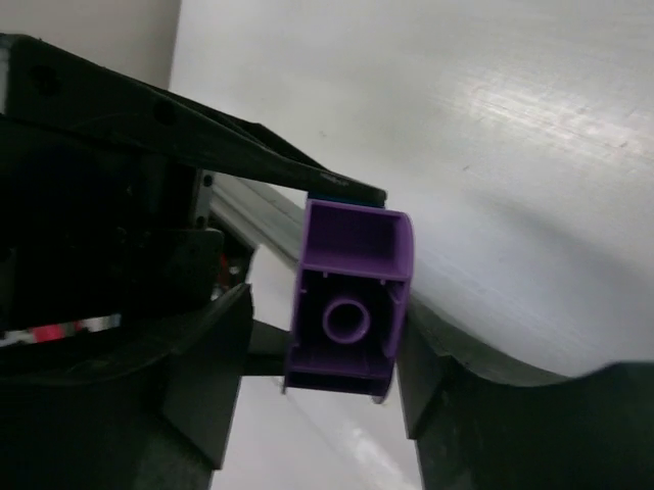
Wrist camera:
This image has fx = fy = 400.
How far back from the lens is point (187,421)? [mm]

~86 mm

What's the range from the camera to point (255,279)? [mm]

~497 mm

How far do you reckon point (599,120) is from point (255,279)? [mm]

~383 mm

